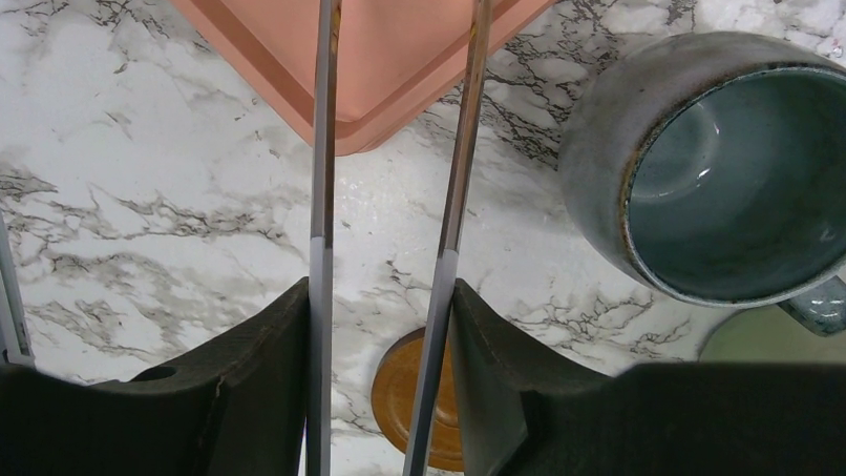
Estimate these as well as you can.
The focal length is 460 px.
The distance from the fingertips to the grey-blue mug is 0.17 m.
